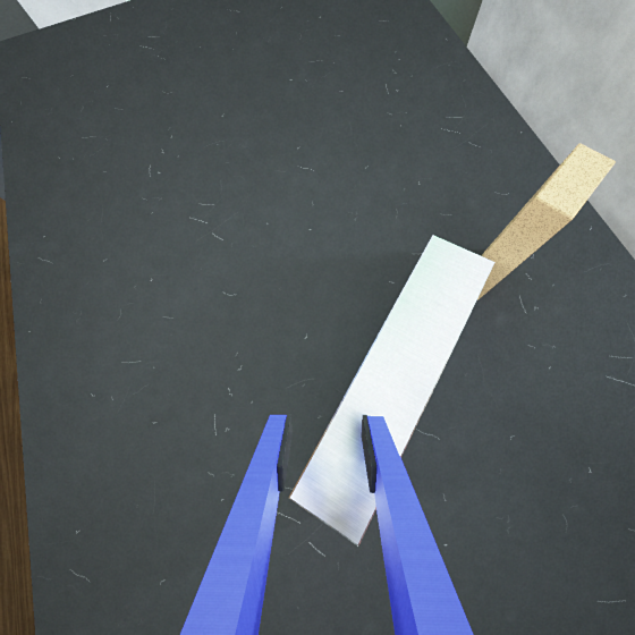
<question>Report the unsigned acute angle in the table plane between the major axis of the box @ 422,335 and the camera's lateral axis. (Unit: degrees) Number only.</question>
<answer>59</answer>
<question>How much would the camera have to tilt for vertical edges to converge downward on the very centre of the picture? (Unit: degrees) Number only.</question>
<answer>18</answer>
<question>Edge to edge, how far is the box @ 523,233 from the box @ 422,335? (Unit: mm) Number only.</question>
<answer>29</answer>
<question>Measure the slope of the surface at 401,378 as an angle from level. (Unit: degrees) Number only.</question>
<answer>0</answer>
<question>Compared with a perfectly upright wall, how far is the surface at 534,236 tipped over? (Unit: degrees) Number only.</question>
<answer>0</answer>
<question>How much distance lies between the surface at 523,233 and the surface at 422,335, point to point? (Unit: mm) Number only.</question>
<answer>92</answer>
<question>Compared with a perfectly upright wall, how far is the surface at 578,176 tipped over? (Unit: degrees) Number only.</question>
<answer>90</answer>
